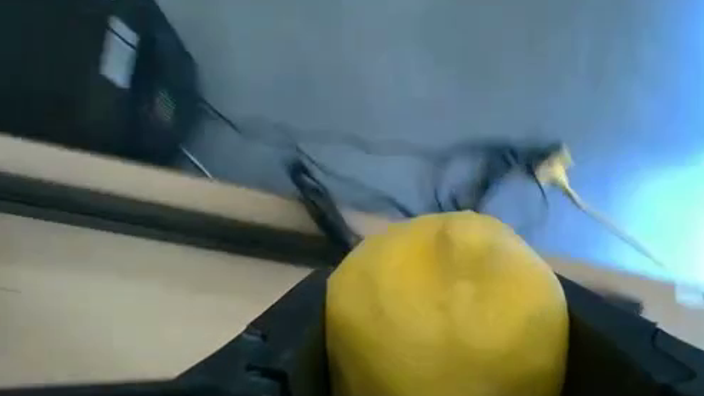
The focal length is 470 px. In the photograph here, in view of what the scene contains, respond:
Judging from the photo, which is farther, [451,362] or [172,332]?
[172,332]

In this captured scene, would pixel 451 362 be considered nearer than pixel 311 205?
Yes

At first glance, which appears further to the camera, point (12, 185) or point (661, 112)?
point (661, 112)

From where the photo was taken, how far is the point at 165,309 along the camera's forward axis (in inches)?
11.56

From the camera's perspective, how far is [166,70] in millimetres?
303

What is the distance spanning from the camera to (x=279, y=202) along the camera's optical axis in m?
0.293

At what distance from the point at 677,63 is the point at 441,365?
1.170 meters

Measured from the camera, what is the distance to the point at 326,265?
303 mm

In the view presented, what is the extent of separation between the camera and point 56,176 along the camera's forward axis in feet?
0.890

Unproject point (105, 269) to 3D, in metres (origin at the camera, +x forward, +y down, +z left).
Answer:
(0.286, 0.043, 0.146)

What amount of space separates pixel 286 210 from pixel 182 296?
84 millimetres

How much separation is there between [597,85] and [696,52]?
256 mm

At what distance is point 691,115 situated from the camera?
960mm

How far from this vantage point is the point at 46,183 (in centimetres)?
27.2

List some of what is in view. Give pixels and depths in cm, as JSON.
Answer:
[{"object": "yellow fruit", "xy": [445, 338], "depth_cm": 7.3}]

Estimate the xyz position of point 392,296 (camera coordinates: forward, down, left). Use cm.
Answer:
(7.7, 1.7, -0.7)

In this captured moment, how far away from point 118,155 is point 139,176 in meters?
0.017

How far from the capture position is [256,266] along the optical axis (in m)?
0.300
